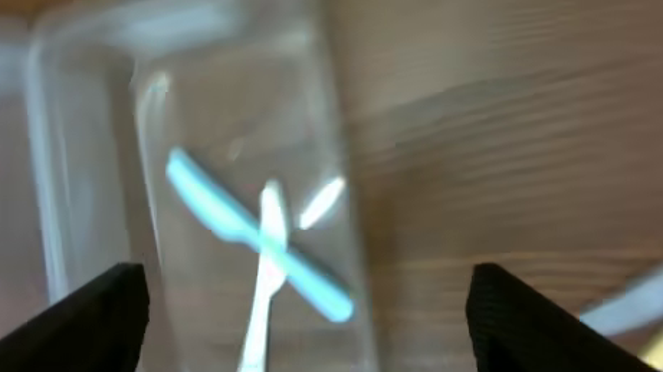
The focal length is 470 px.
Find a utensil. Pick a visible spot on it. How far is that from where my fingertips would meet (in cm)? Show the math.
Where the fingertips would meet: pixel (298, 289), depth ≈ 9.5 cm
Utensil: pixel (215, 207), depth ≈ 36.2 cm
Ahead = object depth - fingertip depth = 36.2 - 9.5 = 26.7 cm
Right of the fingertips ≈ -6.5 cm
Down from the fingertips ≈ 3.4 cm
Distance = √(ahead² + right² + down²) = √(26.7² + (-6.5)² + 3.4²) = 27.7 cm
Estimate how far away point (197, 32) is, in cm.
37.0
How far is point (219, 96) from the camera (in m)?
0.364
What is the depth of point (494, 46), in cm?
32.1
